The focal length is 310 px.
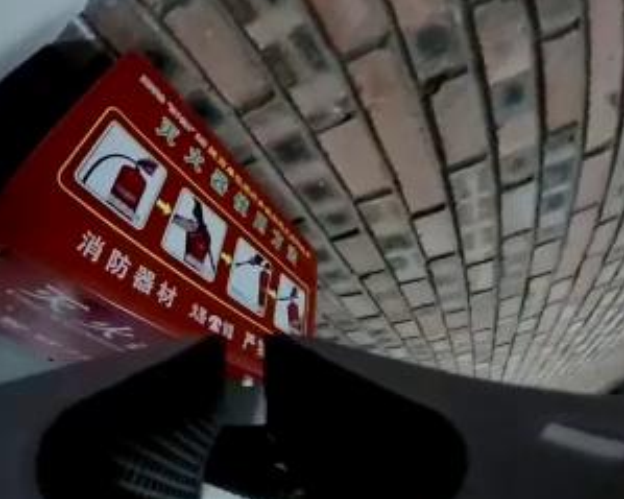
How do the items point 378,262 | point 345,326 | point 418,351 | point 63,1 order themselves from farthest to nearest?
point 418,351 > point 345,326 > point 378,262 > point 63,1

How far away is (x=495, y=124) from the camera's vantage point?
31.6 centimetres

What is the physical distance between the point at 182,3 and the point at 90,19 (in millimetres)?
97

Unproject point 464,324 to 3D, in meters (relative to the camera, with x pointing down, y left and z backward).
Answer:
(0.193, -0.380, -0.788)

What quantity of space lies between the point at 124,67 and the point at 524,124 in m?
0.41

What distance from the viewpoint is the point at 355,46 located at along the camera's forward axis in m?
0.25

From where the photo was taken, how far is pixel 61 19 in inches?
6.87

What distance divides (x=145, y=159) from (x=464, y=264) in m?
0.53

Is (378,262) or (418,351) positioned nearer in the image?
(378,262)

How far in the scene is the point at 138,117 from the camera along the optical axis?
0.681 ft

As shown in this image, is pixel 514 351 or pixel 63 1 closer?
pixel 63 1

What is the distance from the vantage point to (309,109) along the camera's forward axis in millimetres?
299

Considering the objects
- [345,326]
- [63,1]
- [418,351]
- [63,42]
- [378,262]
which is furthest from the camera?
[418,351]

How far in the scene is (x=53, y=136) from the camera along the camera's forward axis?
14.4cm

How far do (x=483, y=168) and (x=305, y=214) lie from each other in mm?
235

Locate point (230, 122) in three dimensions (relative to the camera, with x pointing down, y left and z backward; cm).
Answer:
(-13.5, 8.4, -30.7)

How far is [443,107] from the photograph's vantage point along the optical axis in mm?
300

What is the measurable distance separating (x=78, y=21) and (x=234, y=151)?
0.22 m

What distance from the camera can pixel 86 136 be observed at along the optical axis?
16.5 centimetres

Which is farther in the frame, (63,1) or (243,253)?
(243,253)

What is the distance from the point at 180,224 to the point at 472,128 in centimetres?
31.6

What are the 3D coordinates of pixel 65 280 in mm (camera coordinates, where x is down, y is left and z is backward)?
(26, 149, -160)

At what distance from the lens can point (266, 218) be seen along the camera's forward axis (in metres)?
0.36
